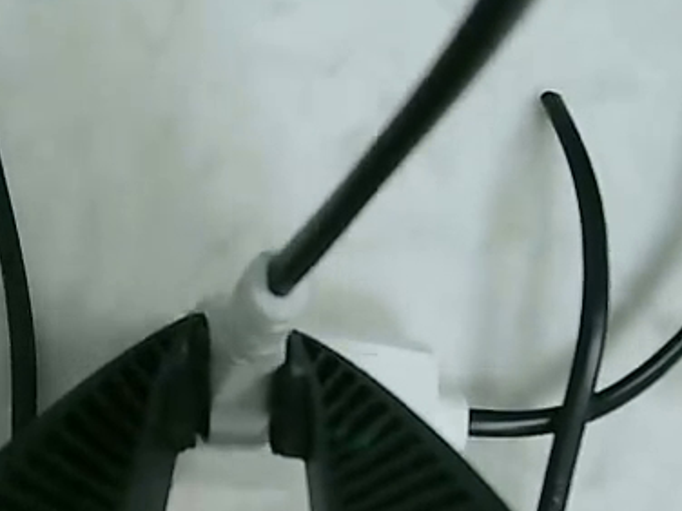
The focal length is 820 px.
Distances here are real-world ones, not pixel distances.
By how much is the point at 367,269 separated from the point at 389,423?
5.9cm

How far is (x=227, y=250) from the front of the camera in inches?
6.37

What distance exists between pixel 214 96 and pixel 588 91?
8.2cm

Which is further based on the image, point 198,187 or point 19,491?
point 198,187

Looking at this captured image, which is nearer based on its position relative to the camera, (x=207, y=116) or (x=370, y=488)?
(x=370, y=488)

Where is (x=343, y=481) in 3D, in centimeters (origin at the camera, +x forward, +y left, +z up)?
(10.0, 0.0, -2.7)

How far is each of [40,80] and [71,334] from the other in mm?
52

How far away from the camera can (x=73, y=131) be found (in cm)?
16.0

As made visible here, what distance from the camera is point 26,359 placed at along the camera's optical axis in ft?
0.480

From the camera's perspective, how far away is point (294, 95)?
0.172 m

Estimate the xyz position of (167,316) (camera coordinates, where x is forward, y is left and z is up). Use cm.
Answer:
(15.6, 3.3, -1.2)

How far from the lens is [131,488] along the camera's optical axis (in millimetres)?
96

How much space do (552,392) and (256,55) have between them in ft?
0.300

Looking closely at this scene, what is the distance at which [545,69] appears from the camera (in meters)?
0.185

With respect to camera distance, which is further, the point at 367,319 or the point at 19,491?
the point at 367,319

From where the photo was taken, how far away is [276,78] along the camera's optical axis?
0.172 meters

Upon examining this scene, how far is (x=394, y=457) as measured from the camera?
10.4cm
